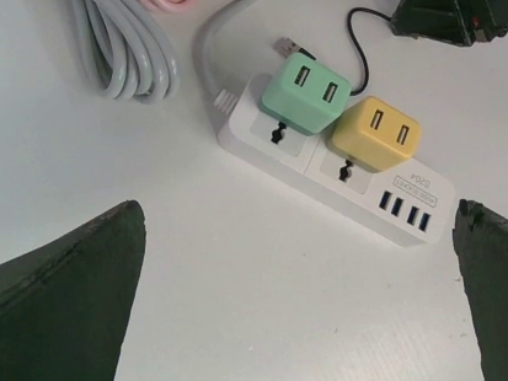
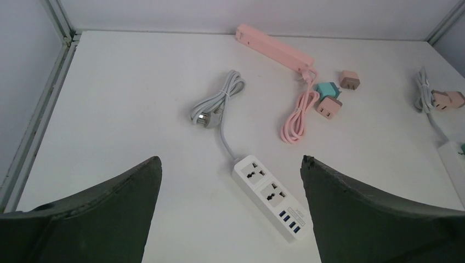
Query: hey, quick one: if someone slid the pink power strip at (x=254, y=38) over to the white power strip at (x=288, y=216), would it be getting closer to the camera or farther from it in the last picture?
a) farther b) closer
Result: b)
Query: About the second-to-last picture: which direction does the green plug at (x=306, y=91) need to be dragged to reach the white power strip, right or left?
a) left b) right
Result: b)
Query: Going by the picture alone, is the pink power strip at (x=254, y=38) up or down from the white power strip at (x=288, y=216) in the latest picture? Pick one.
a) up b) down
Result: a)
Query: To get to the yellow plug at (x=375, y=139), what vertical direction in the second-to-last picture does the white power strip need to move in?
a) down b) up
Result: b)
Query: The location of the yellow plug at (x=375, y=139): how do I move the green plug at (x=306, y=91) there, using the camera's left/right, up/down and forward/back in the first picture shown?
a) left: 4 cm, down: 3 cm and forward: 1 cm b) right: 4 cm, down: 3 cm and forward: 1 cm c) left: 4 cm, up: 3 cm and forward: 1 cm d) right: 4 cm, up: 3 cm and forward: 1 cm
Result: b)
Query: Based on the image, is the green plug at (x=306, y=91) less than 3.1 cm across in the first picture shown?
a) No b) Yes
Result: a)
